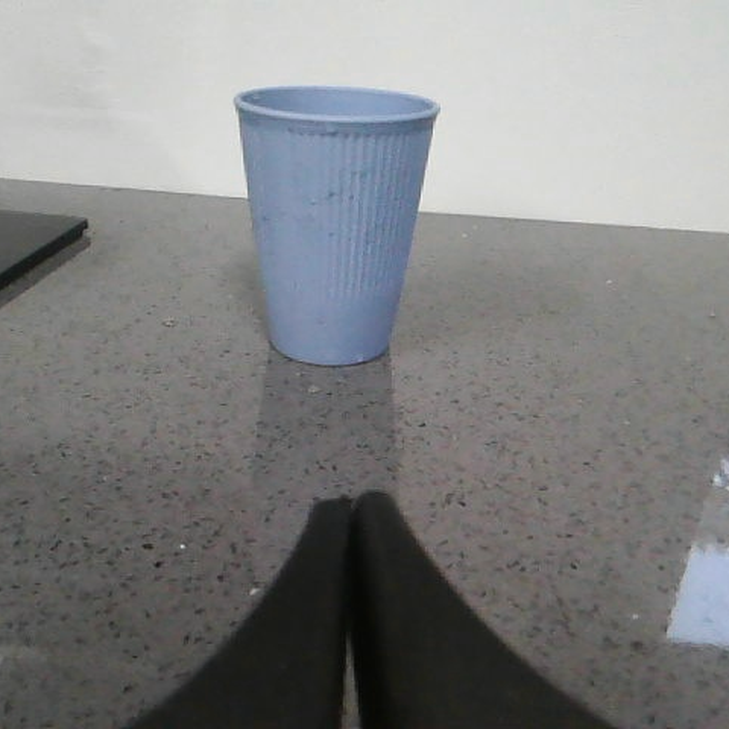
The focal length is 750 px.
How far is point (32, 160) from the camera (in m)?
0.560
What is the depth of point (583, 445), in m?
0.285
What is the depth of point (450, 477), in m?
0.260
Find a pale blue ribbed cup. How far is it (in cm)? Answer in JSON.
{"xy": [336, 155], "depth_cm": 27.7}
